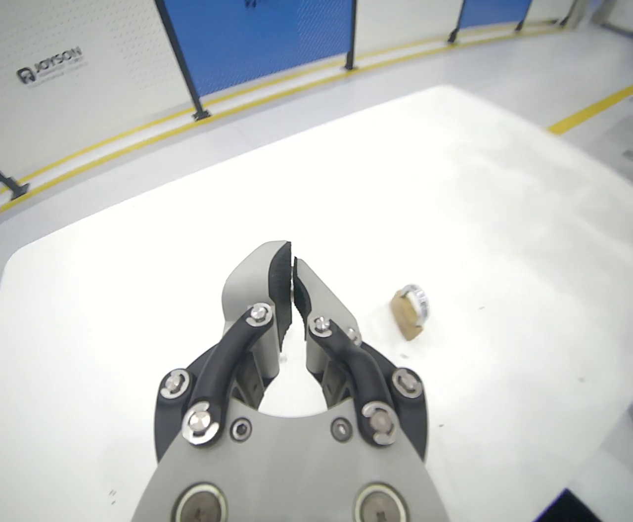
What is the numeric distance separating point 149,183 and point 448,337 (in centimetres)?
171.0

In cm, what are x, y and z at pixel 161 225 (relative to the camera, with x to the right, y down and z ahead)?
(-21.8, -6.0, 36.8)

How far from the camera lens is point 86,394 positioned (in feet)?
0.777

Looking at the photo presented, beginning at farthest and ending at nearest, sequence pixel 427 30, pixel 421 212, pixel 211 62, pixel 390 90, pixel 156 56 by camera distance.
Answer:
pixel 427 30 > pixel 390 90 > pixel 211 62 > pixel 156 56 > pixel 421 212

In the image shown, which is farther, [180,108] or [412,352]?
[180,108]

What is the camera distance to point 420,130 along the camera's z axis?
0.450 metres

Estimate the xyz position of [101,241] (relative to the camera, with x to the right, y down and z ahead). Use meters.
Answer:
(-0.313, -0.035, 0.361)

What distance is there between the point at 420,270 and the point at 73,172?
7.357ft

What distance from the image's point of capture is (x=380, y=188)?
374 mm

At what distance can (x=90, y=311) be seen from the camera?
0.962 feet

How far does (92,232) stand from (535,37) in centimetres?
479.8

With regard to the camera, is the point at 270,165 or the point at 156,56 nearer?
the point at 270,165

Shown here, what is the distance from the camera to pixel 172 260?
32.8 centimetres

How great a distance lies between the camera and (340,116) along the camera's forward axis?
166.6 centimetres

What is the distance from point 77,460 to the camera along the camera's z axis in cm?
20.2

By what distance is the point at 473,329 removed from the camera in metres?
0.244

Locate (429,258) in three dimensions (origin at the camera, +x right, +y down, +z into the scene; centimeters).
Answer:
(16.5, -0.7, 29.6)

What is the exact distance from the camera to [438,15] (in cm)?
215.1

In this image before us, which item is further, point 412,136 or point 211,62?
point 211,62

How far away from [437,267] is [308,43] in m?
2.379

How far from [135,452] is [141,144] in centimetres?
204.7

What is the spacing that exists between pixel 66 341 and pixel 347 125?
580mm

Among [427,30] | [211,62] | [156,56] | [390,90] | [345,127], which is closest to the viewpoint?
[345,127]
